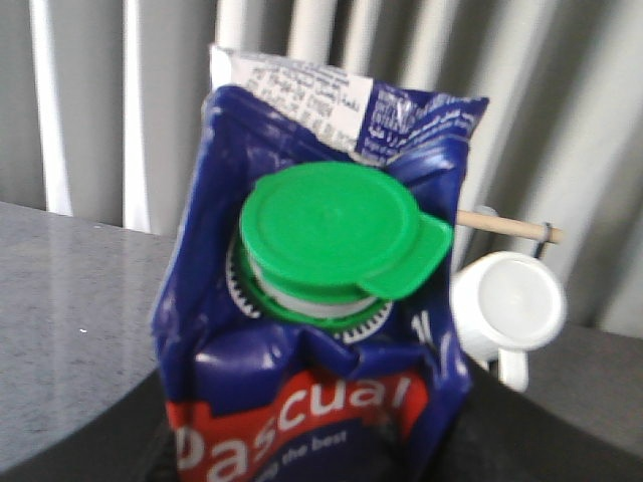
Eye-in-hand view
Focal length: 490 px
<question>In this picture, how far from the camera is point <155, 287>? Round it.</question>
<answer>57 cm.</answer>
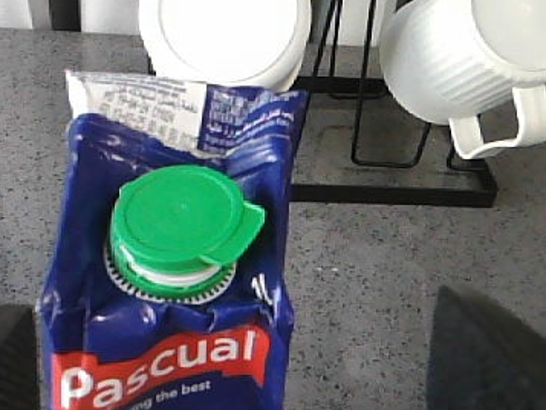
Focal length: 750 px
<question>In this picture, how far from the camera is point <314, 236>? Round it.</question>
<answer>45 cm.</answer>
